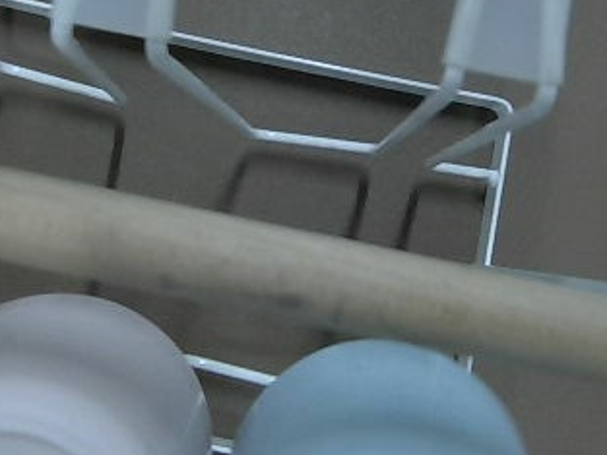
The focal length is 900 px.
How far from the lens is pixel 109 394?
15.7 centimetres

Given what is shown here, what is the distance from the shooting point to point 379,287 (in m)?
0.132

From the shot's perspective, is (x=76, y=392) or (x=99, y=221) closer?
(x=99, y=221)

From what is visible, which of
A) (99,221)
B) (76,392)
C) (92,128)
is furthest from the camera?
(92,128)

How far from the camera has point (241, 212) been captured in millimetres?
305

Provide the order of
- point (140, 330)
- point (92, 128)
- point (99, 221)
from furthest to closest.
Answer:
1. point (92, 128)
2. point (140, 330)
3. point (99, 221)

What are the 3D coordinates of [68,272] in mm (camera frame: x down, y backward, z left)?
(7, -135, 35)

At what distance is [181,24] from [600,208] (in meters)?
0.159

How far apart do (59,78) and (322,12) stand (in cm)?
9.3

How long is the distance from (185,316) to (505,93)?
0.134 meters

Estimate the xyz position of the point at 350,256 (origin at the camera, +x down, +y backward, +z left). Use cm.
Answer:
(0.4, -13.4, -0.7)

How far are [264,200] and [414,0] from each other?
88 millimetres

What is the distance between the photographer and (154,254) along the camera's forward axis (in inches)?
5.17

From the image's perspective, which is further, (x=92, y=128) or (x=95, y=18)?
(x=92, y=128)

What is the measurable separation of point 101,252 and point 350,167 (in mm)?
183

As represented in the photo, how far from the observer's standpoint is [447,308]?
0.434ft

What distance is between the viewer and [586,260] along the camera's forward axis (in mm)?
311

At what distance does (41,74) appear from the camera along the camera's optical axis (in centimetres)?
30.1

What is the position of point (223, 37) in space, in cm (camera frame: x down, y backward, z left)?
(-6.6, -30.6, 2.8)

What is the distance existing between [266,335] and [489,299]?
0.178m

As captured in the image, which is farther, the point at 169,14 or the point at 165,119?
the point at 165,119

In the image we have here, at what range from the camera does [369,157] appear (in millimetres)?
307

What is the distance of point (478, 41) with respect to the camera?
152 mm
